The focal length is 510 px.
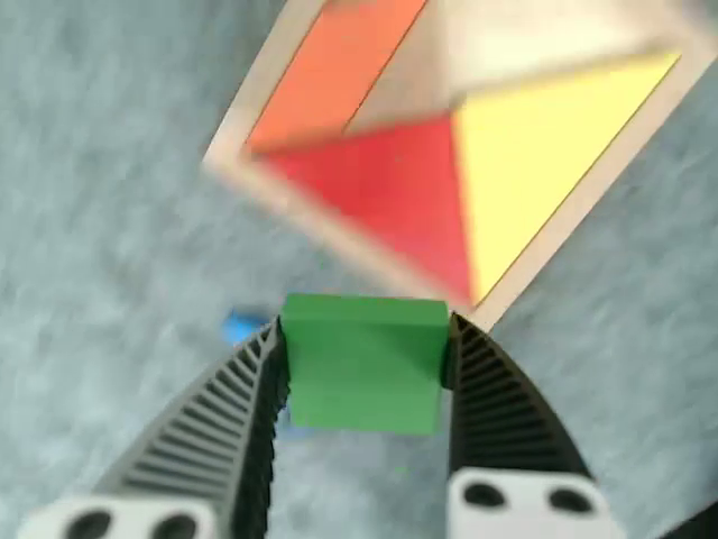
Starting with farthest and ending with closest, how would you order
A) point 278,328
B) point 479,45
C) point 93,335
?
1. point 93,335
2. point 479,45
3. point 278,328

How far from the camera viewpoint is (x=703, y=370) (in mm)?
202

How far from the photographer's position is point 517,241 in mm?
178

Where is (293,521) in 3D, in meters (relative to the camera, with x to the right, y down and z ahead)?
(-0.024, 0.116, 0.232)

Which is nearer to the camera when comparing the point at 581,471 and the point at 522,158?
the point at 581,471

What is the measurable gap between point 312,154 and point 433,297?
0.068 m

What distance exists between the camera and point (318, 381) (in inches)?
4.82

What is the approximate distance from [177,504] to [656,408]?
0.674ft

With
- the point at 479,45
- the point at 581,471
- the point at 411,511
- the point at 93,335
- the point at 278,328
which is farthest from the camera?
the point at 411,511

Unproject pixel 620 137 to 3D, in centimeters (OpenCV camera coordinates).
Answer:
(9.0, -4.2, 16.9)

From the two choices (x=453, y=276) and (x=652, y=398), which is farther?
(x=652, y=398)

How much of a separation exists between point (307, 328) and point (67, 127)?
12.2cm

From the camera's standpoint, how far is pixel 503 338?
19.4cm

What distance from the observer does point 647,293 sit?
0.618 feet

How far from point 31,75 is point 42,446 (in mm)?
157

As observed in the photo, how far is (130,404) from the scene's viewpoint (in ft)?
0.702

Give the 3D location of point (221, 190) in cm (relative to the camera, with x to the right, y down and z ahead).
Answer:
(-4.4, -2.6, 17.9)

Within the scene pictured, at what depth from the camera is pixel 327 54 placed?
158 millimetres

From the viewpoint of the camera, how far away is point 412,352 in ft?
0.384

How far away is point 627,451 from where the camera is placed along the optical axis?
22.0 cm

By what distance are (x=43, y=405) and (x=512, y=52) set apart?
228 mm

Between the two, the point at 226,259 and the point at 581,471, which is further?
the point at 226,259

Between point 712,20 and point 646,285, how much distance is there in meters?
0.089
